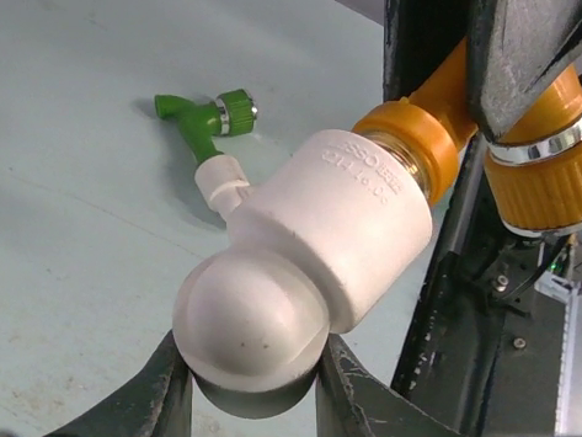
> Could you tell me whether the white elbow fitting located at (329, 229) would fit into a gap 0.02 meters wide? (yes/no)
No
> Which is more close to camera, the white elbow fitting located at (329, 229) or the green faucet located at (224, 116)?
The white elbow fitting
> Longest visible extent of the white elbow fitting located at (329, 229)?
About 6.1 centimeters
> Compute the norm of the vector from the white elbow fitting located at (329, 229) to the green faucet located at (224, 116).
About 37.5 centimeters
